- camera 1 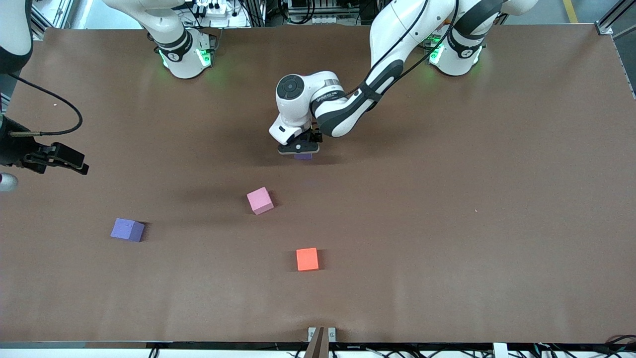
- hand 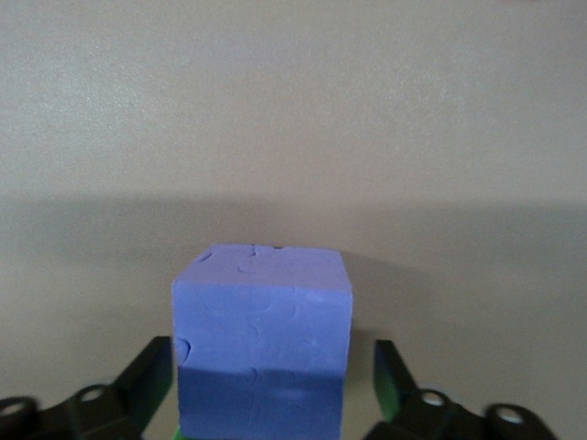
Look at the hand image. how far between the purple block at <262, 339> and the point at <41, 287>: 12.9 centimetres.
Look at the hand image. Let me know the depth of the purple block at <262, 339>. 11.9 centimetres.
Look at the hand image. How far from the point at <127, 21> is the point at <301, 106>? 8.5 centimetres.
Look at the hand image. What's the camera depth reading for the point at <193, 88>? 15.9 centimetres.
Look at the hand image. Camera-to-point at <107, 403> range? 10.0 centimetres.
